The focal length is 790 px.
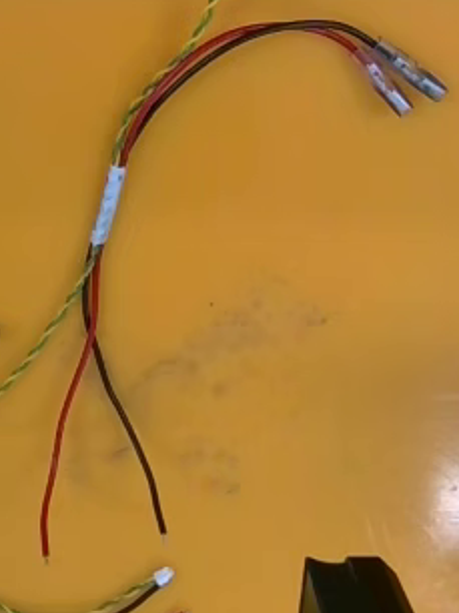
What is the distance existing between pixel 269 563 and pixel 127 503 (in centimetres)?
5.2

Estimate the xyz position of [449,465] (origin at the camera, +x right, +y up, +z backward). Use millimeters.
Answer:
(68, -49, -268)

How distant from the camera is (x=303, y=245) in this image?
9.17 inches

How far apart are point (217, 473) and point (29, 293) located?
0.08m

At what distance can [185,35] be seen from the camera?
205 mm

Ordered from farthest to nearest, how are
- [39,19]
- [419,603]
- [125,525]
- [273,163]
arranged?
[419,603] > [125,525] > [273,163] > [39,19]

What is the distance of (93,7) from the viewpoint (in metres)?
0.20

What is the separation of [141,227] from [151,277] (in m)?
0.02

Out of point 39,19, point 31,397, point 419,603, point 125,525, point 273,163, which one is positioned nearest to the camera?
point 39,19

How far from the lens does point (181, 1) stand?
0.661 feet

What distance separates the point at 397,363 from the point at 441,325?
0.68 inches

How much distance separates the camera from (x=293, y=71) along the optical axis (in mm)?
212

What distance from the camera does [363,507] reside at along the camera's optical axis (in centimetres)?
27.2

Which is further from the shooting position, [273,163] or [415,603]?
[415,603]

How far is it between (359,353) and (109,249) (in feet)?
0.27

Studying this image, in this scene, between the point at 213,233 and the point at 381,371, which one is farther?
the point at 381,371

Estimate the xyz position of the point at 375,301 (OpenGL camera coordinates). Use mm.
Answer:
(42, 2, -242)

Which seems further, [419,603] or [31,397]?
[419,603]

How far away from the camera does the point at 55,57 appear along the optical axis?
0.669 ft

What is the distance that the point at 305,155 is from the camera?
222 mm

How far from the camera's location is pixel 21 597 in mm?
276

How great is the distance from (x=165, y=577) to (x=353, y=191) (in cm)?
14.3

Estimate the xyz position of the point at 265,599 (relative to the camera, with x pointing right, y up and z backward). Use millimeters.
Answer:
(11, -97, -284)
